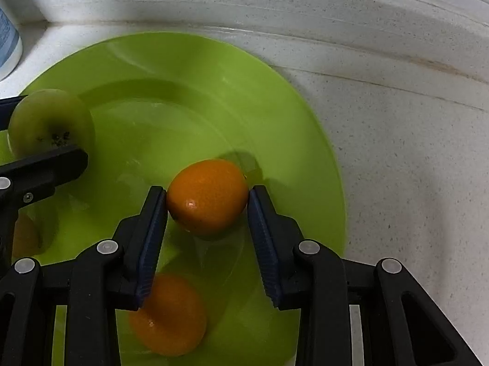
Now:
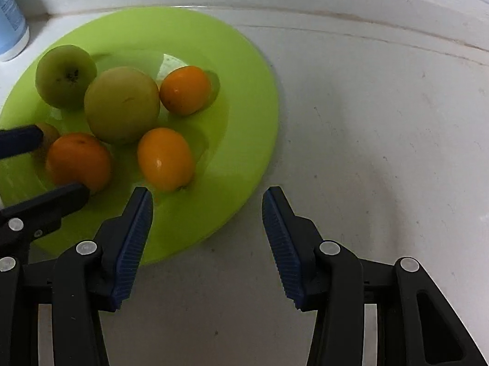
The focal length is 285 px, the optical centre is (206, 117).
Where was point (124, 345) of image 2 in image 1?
out of view
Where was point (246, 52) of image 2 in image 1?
[309, 137]
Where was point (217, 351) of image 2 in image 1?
out of view
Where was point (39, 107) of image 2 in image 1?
hidden
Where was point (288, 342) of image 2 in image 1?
out of view
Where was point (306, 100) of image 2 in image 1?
[380, 211]
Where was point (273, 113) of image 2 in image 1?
hidden
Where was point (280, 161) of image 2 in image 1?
hidden
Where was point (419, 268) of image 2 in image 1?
on the gripper
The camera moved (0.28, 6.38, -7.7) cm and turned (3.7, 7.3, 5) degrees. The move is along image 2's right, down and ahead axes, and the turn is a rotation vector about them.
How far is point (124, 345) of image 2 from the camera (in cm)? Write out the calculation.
In image 1: out of view, so can't triangulate
Depth: about 12.3 cm
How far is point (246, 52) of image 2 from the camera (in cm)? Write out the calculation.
In image 1: (309, 137)
Lens distortion: small
Corrected for the turn = (309, 137) rotated by (-3.7, -7.3, -5) degrees = (272, 147)
Shift in y = 147 - 52 = 95 px
Pixels from centre = 147 - 117 = 30 px
Depth = (focal length * move down - pixels from centre * move ahead) / shift = (285 * 6.38 - 30 * (-7.7)) / 95 = (1818.3 - (-231)) / 95 = 2049.3 / 95 = 21.6 cm
